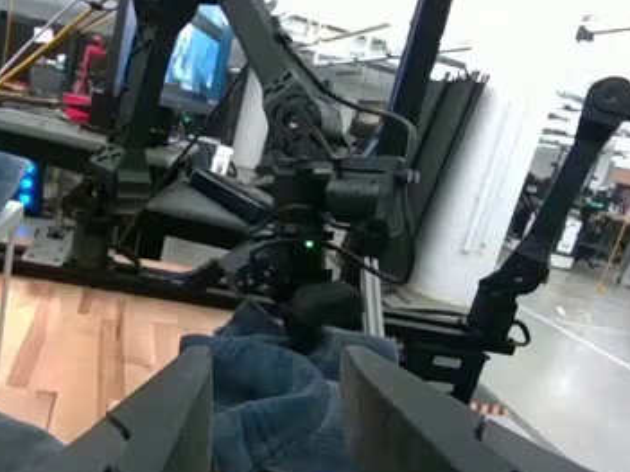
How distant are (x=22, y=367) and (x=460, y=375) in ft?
1.843

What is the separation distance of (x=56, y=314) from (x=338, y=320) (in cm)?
28.3

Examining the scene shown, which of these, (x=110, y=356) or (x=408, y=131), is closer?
(x=110, y=356)

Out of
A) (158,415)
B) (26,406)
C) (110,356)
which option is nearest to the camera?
(158,415)

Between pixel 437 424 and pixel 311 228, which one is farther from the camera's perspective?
pixel 311 228

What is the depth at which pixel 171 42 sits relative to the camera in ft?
2.170

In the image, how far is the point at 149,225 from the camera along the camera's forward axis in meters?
0.898

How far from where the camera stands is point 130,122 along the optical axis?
677 mm

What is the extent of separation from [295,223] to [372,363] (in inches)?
19.36

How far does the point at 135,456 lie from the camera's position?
0.061 m

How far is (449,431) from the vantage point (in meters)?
0.073

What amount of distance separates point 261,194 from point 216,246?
0.195 m

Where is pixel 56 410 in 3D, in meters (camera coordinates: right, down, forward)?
(-0.193, 0.131, 0.406)

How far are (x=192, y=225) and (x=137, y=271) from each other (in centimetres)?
20.1

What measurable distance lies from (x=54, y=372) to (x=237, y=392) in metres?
0.158

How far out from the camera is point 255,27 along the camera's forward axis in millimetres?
604

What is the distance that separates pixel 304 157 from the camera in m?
0.584

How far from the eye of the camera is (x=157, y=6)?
2.087ft

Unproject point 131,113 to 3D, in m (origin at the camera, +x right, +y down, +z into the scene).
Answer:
(-0.219, -0.146, 0.675)

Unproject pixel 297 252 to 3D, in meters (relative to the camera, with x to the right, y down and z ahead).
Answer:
(-0.020, 0.016, 0.577)

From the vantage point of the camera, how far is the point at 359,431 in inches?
3.66

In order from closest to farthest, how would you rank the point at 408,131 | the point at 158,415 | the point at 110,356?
the point at 158,415, the point at 110,356, the point at 408,131
